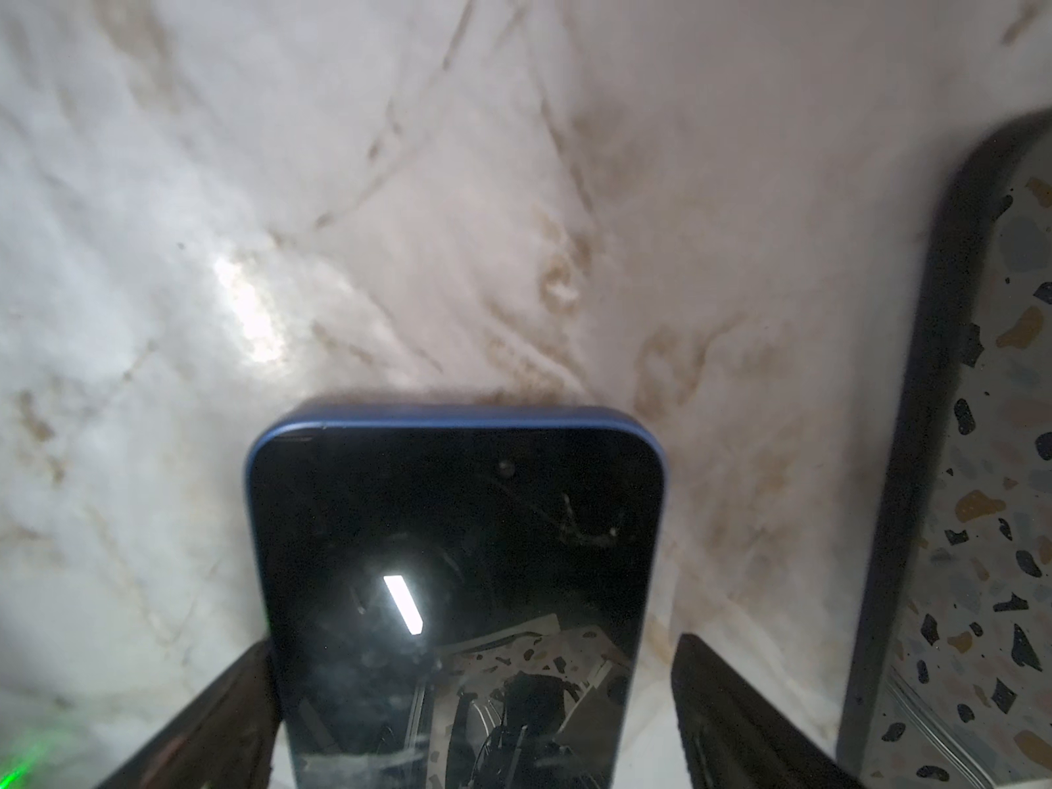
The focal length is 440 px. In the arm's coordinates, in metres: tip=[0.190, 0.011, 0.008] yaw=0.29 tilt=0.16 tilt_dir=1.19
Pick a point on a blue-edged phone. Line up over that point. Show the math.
Blue-edged phone: at (456, 532)
Spot straight below the gripper: (478, 661)
Error right in the picture ≈ -0.005 m
Error up in the picture ≈ 0.036 m
Picture right, in the arm's axes = (cos(yaw), sin(yaw)) = (cos(0.29), sin(0.29)) = (0.958, 0.286)
Picture up, in the arm's axes = (-sin(yaw), cos(yaw)) = (-0.286, 0.958)
Move = error right * picture right + error up * picture up = -0.005 * (0.958, 0.286) + 0.036 * (-0.286, 0.958) = (-0.015, 0.033) m
Target = tip + move = (0.190, 0.011) + (-0.015, 0.033) = (0.175, 0.044) m
Length of the move = sqrt((-0.015)^2 + 0.033^2) = 0.036 m
Lined up already (within 0.02 m)? 0.036 >= 0.02, so no
